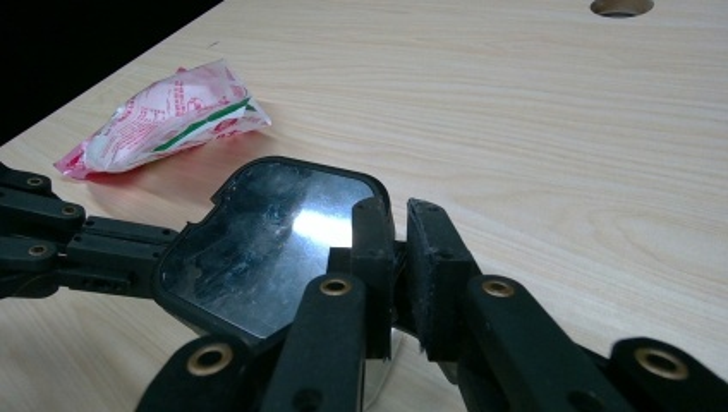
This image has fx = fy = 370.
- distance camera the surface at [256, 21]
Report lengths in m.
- 0.506 m
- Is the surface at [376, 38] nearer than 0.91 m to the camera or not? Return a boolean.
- true
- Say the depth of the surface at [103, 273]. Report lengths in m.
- 0.137 m
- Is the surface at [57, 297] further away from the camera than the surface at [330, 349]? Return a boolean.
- true
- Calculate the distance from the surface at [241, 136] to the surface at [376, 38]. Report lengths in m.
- 0.184 m
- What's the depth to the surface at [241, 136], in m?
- 0.335 m
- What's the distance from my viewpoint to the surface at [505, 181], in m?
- 0.239 m
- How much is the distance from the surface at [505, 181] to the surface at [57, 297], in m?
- 0.312 m
